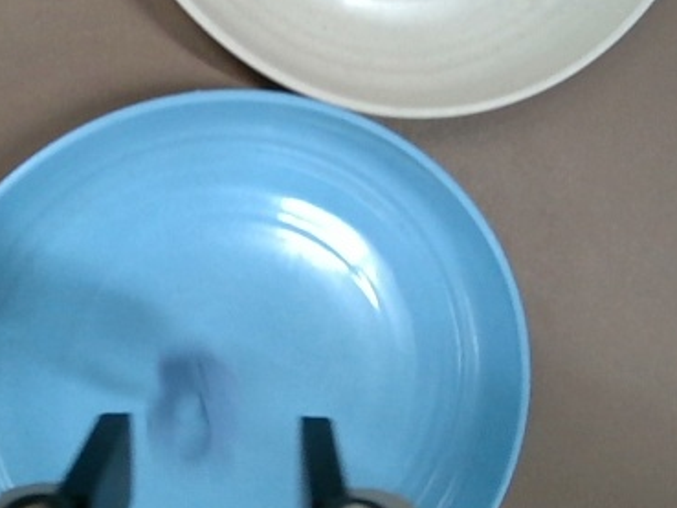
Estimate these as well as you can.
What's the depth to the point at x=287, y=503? Around 24.7 cm.
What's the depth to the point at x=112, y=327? Around 21.9 cm.
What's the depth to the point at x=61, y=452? Around 22.2 cm.
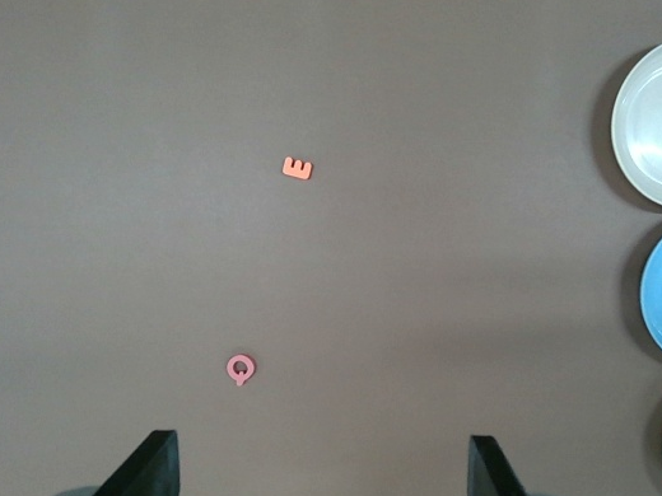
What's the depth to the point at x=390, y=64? Around 58.5 cm.
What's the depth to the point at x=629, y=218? Around 57.6 cm.
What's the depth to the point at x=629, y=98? Around 56.0 cm.
